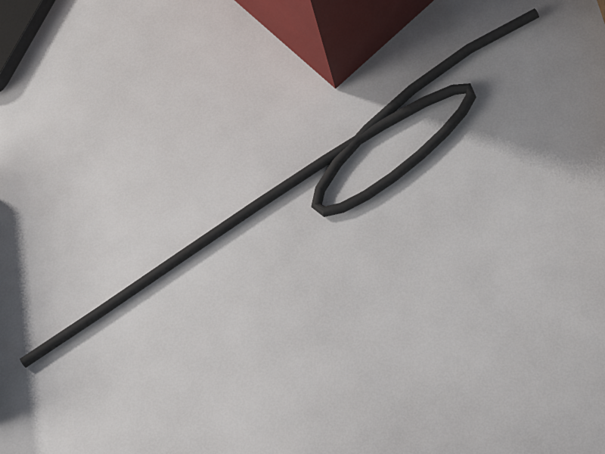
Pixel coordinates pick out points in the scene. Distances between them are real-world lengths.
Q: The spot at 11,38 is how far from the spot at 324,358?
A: ~20.9 cm
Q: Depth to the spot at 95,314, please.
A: I'd say 48.0 cm.
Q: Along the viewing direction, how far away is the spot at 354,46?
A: I'd say 49.3 cm.
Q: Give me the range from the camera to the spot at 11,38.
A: About 53.6 cm from the camera.
